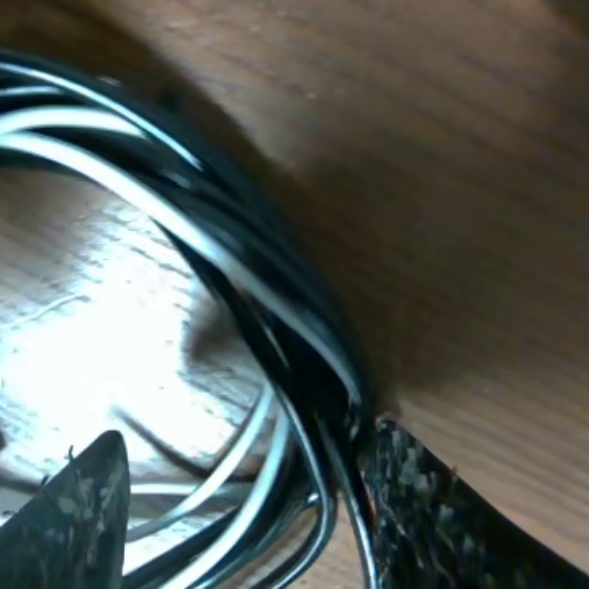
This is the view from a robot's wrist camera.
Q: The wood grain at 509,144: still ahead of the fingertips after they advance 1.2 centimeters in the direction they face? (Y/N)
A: Y
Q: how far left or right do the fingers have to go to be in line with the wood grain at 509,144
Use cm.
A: Right by 4.8 centimeters
